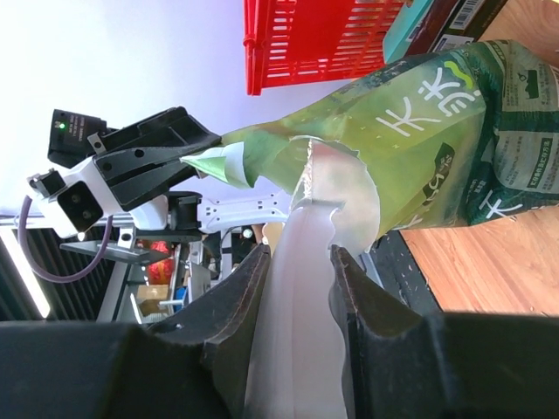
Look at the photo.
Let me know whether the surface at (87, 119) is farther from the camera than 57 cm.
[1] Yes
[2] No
2
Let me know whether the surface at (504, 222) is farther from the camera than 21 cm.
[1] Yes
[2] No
1
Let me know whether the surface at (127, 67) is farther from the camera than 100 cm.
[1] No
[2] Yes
1
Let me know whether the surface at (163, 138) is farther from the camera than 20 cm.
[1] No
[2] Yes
2
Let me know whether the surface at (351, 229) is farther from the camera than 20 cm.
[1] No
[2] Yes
1
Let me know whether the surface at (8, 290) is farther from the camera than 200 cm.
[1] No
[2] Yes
2
